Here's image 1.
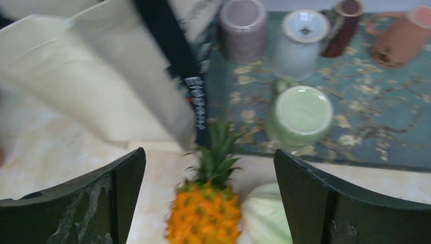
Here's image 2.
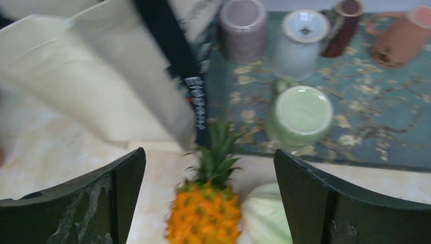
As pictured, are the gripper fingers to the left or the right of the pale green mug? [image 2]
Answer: Left.
